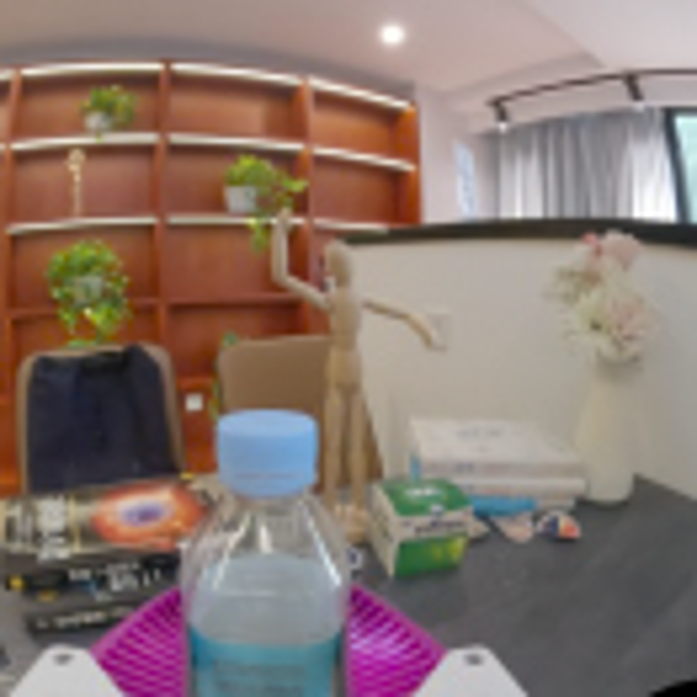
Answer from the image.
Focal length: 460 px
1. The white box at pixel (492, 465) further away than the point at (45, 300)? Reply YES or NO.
NO
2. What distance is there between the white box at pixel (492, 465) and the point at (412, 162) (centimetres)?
About 276.5 centimetres, straight-line.
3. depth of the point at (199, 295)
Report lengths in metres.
Its depth is about 2.438 metres.
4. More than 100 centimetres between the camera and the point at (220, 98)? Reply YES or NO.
YES
